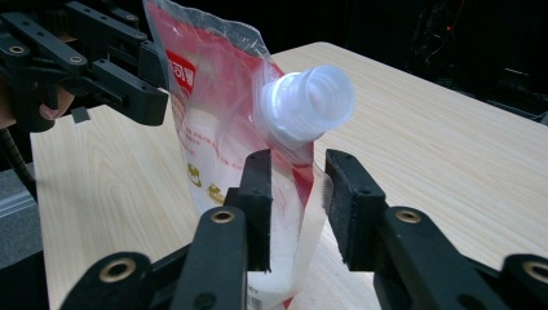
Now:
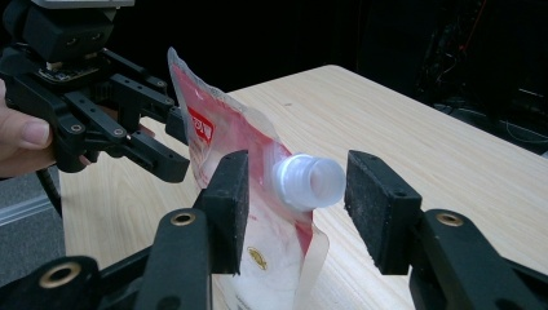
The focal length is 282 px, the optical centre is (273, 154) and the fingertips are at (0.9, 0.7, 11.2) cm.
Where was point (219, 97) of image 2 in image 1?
[197, 22]
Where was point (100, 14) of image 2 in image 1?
out of view
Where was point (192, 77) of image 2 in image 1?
[167, 6]
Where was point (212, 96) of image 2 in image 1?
[191, 24]
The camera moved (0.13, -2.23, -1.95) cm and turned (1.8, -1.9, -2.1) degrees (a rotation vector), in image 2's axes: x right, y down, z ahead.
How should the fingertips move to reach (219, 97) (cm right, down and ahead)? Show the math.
In image 1: (197, 22)
Lens distortion: small
Corrected for the turn = (197, 22) rotated by (-1.8, 1.9, 2.1) degrees = (213, 31)
Parallax in y = 31 − 97 = -66 px
Pixels from centre = 31 − 154 = -123 px
Depth = (focal length × move down − pixels from centre × move ahead) / parallax = (282 × (-2.23) − (-123) × (-1.95)) / (-66) = (-628.86 − 239.85) / (-66) = -868.71 / (-66) = 13.2 cm
Right of the camera = (x − centre x) × depth / focal length = (219 − 273) × 13.2 / 282 = -2.5 cm
Down from the camera = (y − centre y) × depth / focal length = (97 − 154) × 13.2 / 282 = -2.7 cm
Offset = (right, down, depth) − fingertips = (-2.5, -2.7, 13.2) − (0.9, 0.7, 11.2) = (-3.4, -3.4, 2.0) cm
Between the fingers? no
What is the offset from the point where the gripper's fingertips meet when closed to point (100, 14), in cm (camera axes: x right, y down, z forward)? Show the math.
In image 1: out of view, so can't triangulate
Estimated depth ≈ 18.5 cm
Right of the camera ≈ -11.5 cm
Down from the camera ≈ -9.3 cm
Offset = (right, down, depth) − fingertips = (-11.5, -9.3, 18.5) − (0.9, 0.7, 11.2) = (-12.4, -10.0, 7.3) cm
Between the fingers? no
